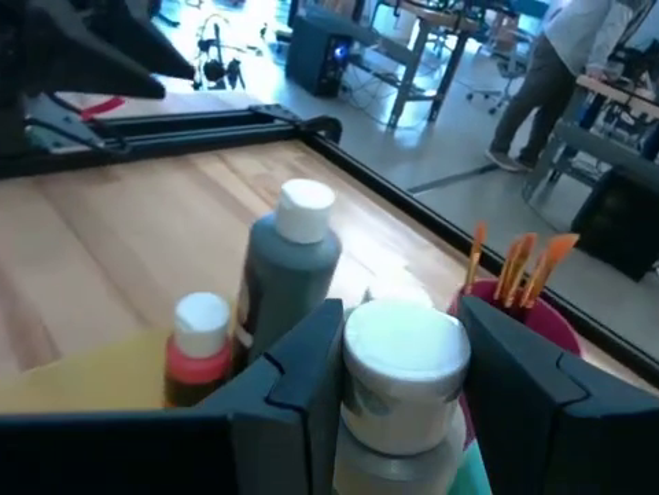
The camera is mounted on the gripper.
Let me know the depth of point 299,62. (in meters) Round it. Approx. 3.50 meters
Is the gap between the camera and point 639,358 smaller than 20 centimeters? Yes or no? No
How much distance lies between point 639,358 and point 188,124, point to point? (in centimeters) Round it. Approx. 60 centimeters
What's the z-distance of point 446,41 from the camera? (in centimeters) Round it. Approx. 371 centimeters
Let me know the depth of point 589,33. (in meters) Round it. Approx. 2.45 meters
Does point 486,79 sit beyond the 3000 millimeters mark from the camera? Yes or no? Yes
